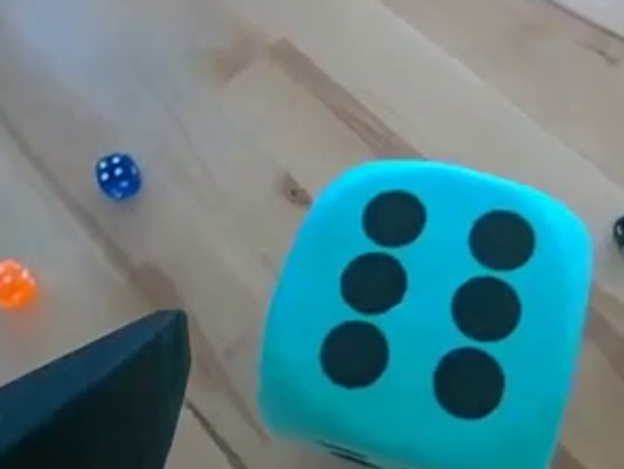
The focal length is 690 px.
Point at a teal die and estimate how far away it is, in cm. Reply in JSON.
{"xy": [427, 306], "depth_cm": 17.3}
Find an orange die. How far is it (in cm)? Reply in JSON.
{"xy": [7, 281], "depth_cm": 27.0}
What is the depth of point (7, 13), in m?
0.350
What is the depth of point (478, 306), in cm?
17.1
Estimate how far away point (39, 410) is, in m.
0.071
